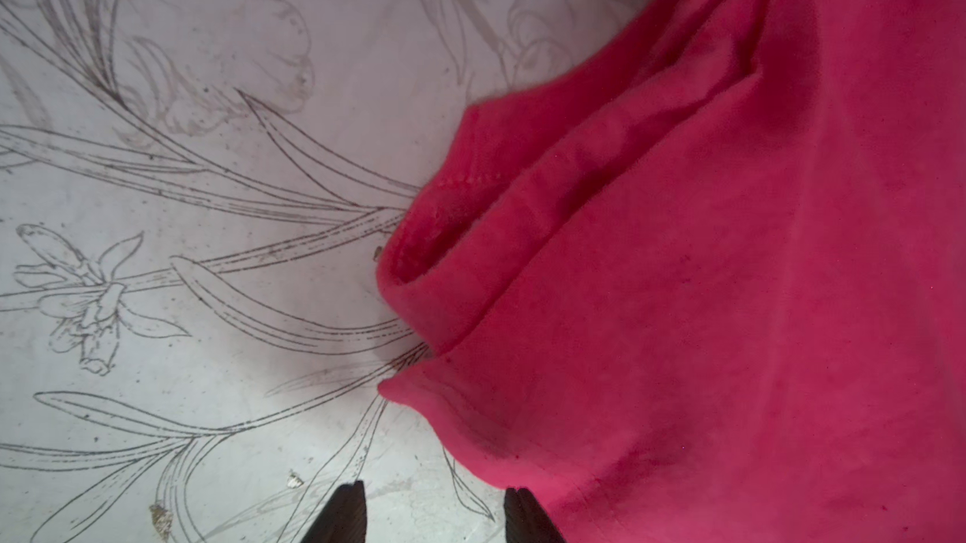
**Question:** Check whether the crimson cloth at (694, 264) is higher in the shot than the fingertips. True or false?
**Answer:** True

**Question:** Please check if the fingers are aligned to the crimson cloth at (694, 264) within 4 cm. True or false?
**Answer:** False

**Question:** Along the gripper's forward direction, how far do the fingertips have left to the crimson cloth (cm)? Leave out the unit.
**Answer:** 2.4

